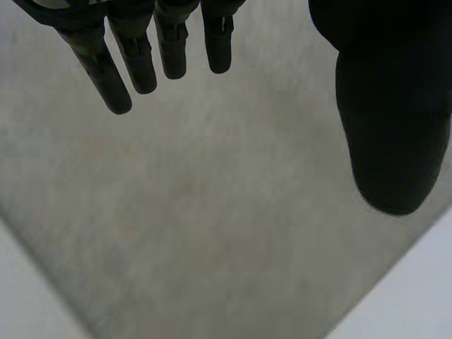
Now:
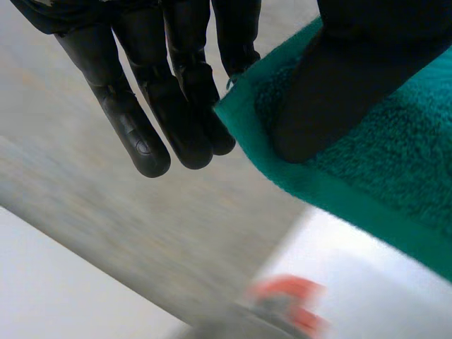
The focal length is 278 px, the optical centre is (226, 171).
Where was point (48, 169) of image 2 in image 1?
[77, 223]
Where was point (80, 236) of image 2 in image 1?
[84, 300]
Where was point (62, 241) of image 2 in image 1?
[64, 302]
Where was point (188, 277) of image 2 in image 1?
out of view
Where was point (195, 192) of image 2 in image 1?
[212, 281]
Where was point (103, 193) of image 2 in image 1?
[121, 260]
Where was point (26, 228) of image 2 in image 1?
[35, 280]
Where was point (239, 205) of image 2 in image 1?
[253, 306]
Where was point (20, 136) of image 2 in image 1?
[64, 187]
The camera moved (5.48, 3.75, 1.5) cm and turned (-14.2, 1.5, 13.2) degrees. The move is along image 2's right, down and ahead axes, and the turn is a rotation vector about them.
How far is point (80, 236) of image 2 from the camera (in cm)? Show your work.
Same point in image 1: (84, 300)
Lens distortion: small
With the camera's turn undone = (84, 300) rotated by (14.2, -1.5, -13.2) degrees = (111, 252)
Parallax in x = 111 - 80 = 31 px
Pixels from centre = 111 - 226 = -115 px
Depth = (focal length × move right - pixels from centre × move ahead) / parallax = (278 × 5.48 - (-115) × 1.5) / 31 = (1523.44 - (-172.5)) / 31 = 1695.94 / 31 = 54.7 cm
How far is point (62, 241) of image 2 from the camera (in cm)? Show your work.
Same point in image 1: (64, 302)
Lens distortion: small
With the camera's turn undone = (64, 302) rotated by (14.2, -1.5, -13.2) degrees = (94, 257)
Parallax in x = 94 - 62 = 32 px
Pixels from centre = 94 - 226 = -132 px
Depth = (focal length × move right - pixels from centre × move ahead) / parallax = (278 × 5.48 - (-132) × 1.5) / 32 = (1523.44 - (-198)) / 32 = 1721.44 / 32 = 53.8 cm
